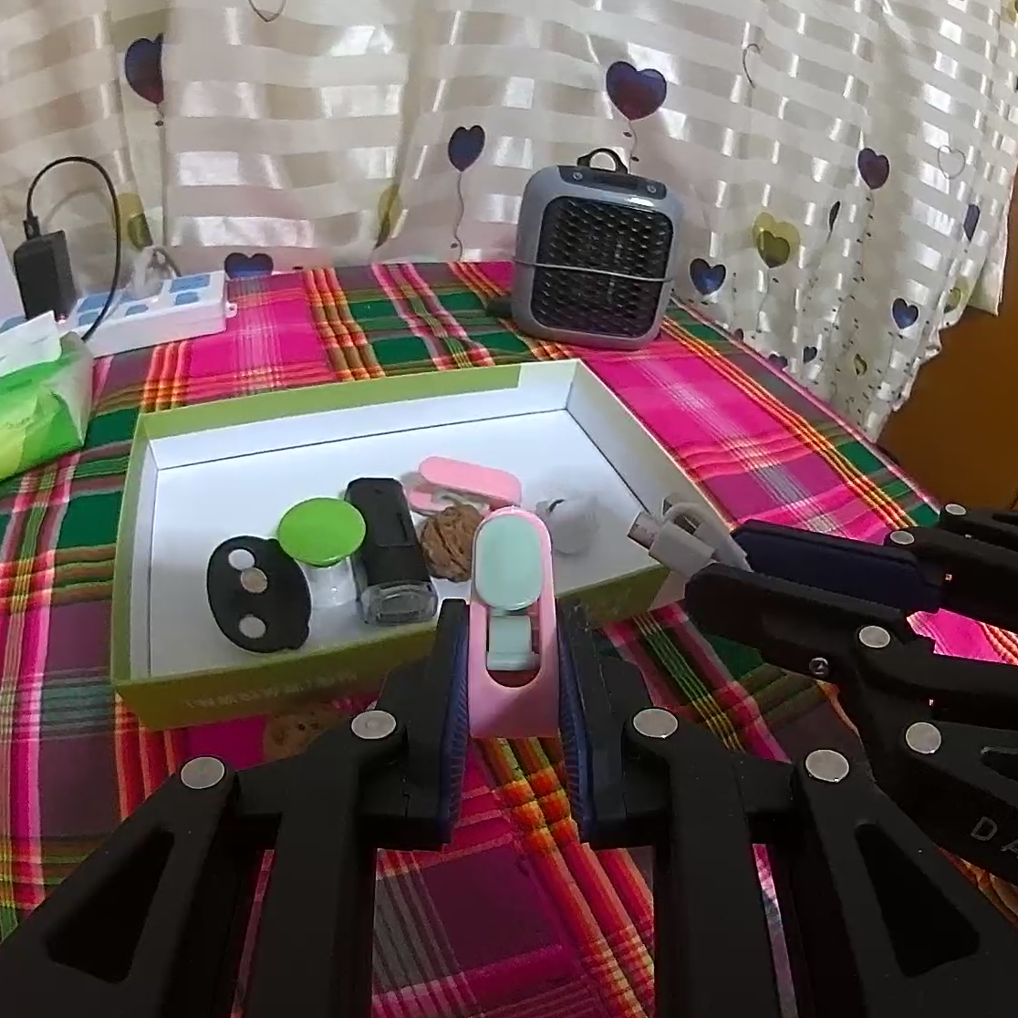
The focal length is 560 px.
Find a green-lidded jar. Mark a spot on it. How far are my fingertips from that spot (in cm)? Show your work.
Where the fingertips would meet: at (508, 617), depth: about 13.1 cm
Green-lidded jar: at (321, 533), depth: about 19.9 cm
Ahead = object depth - fingertip depth = 19.9 - 13.1 = 6.8 cm
Right of the fingertips: about -7.0 cm
Down from the fingertips: about -1.2 cm
Straight-line distance = sqrt(ahead^2 + right^2 + down^2) = sqrt(6.8^2 + (-7.0)^2 + (-1.2)^2) = 9.8 cm
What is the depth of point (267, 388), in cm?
32.4
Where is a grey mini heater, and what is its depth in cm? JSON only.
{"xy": [597, 264], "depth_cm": 37.2}
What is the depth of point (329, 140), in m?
0.40
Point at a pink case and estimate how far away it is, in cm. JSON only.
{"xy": [470, 483], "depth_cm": 24.3}
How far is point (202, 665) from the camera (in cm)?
17.7
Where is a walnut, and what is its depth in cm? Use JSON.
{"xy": [449, 544], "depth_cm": 21.4}
